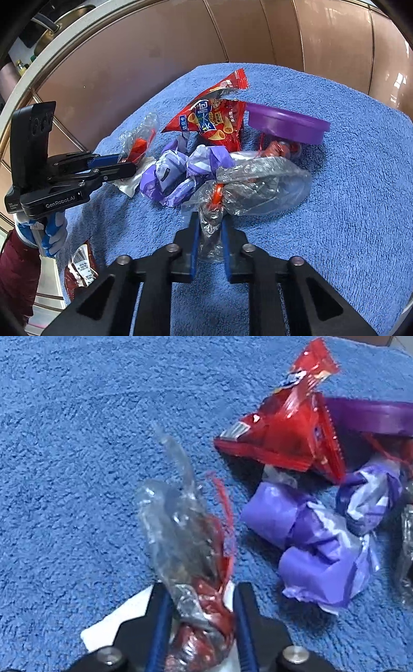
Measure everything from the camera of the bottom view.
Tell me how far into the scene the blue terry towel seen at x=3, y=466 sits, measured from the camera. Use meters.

0.184 m

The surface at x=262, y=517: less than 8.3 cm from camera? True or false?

false

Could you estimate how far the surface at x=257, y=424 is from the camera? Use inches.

6.9 in

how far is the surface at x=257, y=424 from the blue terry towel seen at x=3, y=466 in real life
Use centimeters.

15.9 cm

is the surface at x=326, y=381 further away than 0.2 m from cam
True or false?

true

